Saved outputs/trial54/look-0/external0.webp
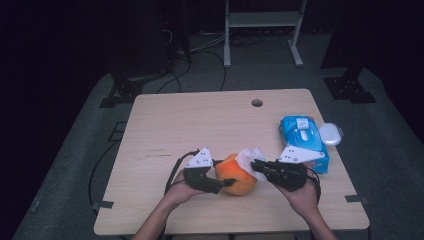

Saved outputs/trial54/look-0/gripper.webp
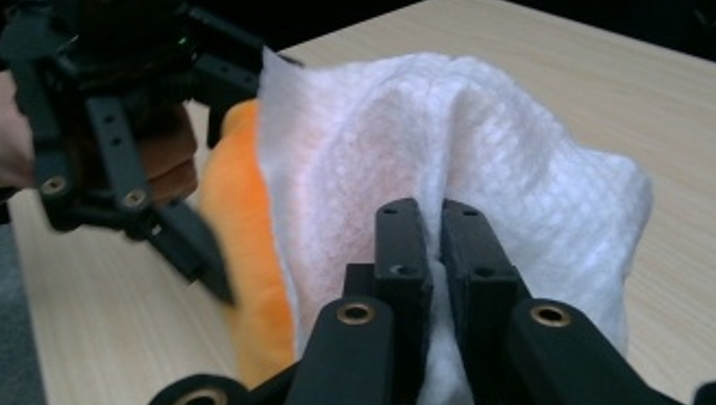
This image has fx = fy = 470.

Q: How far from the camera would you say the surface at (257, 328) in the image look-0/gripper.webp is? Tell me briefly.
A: I'd say 12.5cm.
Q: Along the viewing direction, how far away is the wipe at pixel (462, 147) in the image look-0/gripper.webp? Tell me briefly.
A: I'd say 12.4cm.
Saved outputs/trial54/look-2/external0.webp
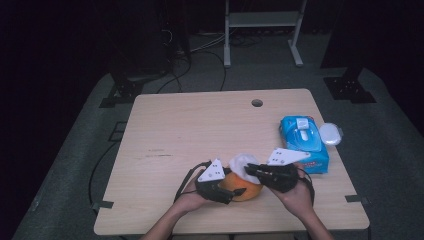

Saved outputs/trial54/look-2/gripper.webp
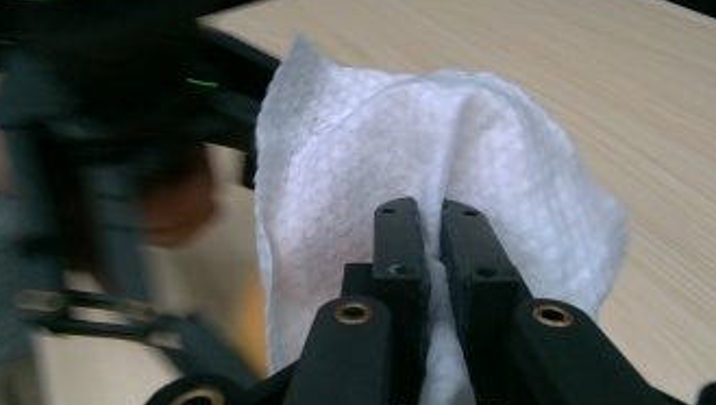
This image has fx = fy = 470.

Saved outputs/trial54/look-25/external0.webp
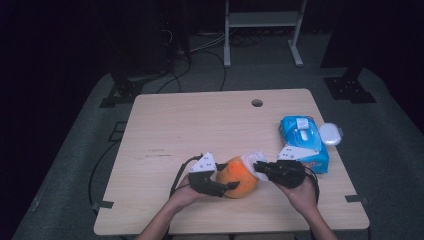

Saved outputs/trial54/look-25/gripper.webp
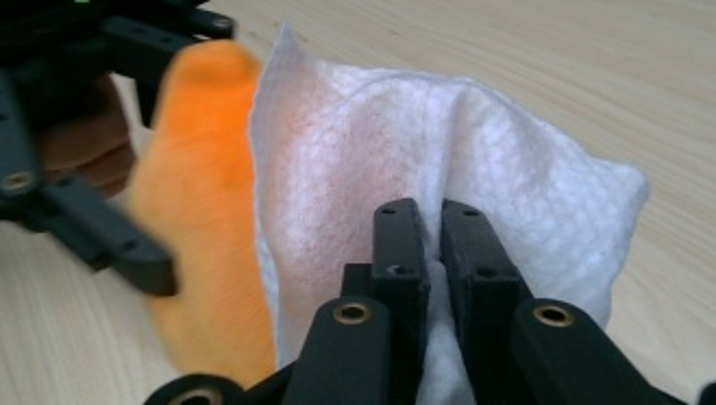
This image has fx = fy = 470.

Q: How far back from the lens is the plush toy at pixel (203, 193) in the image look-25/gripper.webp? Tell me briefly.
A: 13.9cm from the camera.
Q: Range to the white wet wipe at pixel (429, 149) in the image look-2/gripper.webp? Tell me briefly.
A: It's roughly 12.4cm from the lens.
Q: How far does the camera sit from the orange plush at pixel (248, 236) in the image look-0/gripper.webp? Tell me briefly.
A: Its depth is about 13.9cm.
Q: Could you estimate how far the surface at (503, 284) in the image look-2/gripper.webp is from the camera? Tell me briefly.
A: Roughly 7.3cm from the viewpoint.
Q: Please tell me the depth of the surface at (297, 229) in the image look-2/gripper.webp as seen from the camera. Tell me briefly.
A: About 12.0cm.
